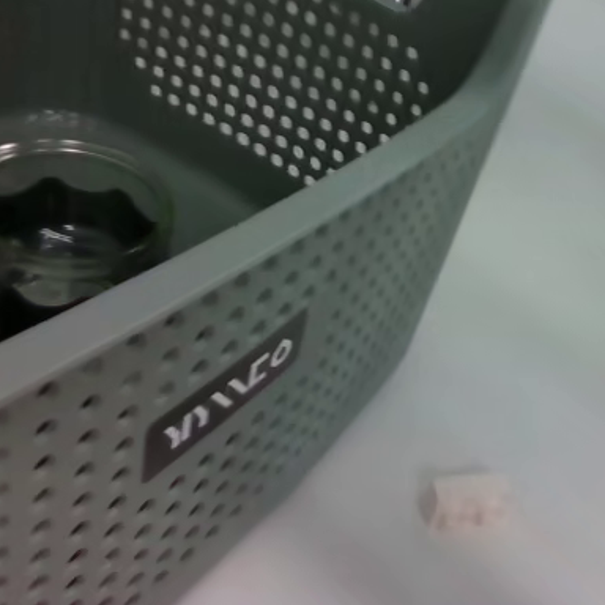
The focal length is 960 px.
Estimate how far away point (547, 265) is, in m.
0.501
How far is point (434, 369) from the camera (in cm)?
41.4
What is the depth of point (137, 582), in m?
0.252
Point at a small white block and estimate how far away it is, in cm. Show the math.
Location: (462, 501)
Edges: (422, 508), (509, 497)
Span in the image = sqrt((509 - 422)^2 + (508 - 497)^2) = 88 px
True span ≈ 3.3 cm
Depth = focal length * true span / span in the image = 960 * 3.3 / 88 = 36.0 cm
